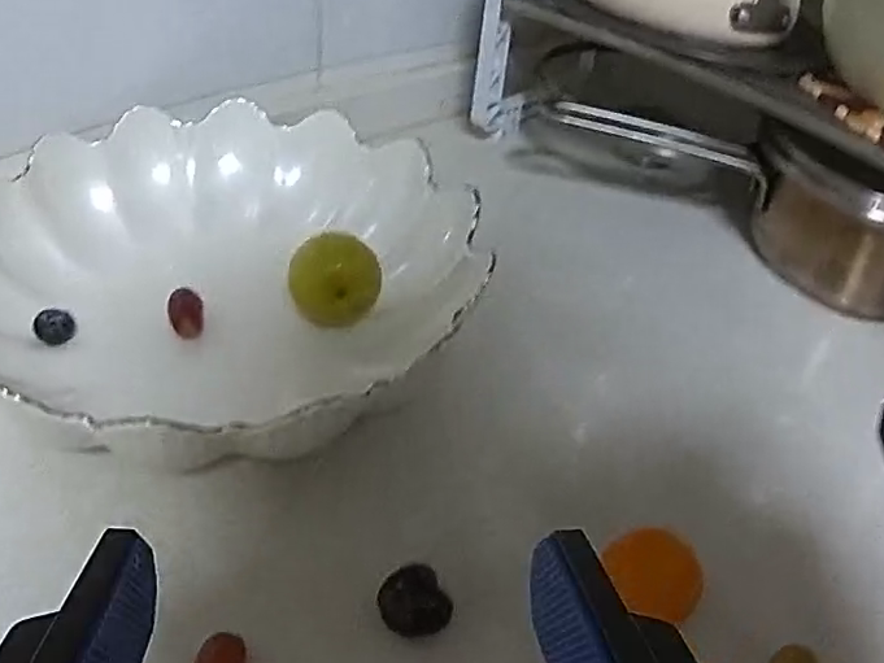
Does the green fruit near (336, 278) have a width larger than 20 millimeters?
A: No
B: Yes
B

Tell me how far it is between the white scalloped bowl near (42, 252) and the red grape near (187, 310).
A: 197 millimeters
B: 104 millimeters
B

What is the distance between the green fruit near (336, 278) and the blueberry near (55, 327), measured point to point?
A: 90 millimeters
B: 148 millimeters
B

